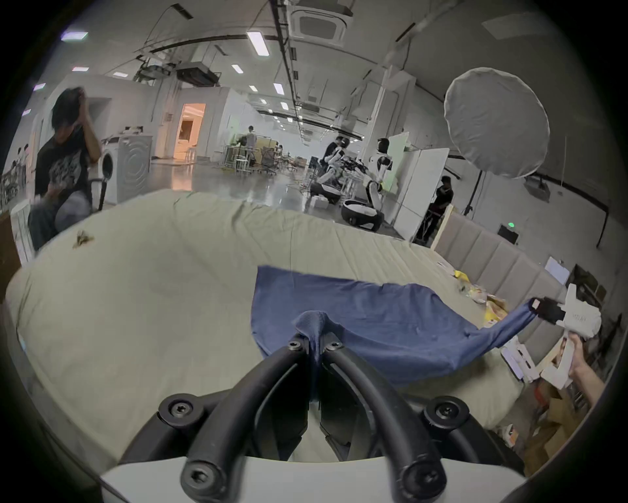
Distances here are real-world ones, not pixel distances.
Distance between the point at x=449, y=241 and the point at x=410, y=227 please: Roughly 201 cm
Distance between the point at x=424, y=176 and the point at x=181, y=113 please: Roughly 775 cm
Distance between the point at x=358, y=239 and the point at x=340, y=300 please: Roughly 55 cm
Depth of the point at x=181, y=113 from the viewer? Roughly 427 cm
